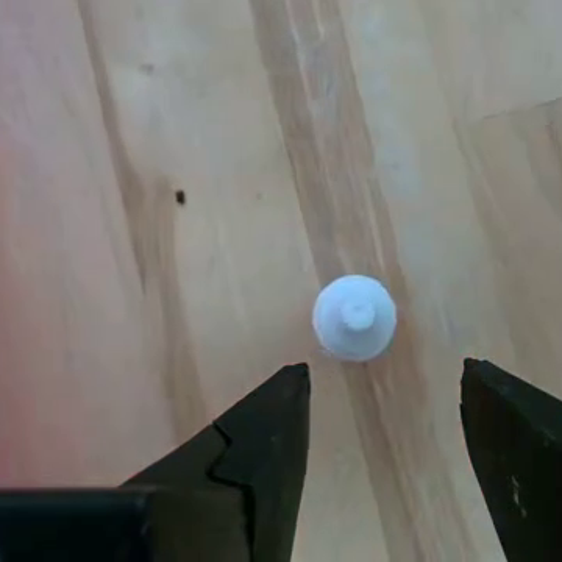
Prompt: Find a white cap. Give the pixel, then the depth in centimeters. Format: JSON
Response: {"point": [355, 317], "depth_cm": 13.0}

